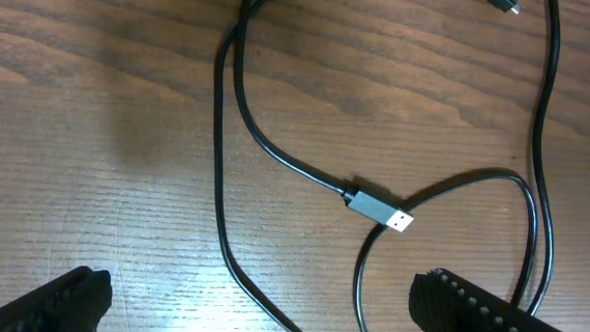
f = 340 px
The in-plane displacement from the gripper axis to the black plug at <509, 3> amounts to 6 in right and 3 in up.
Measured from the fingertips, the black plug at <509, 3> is 9 in away.
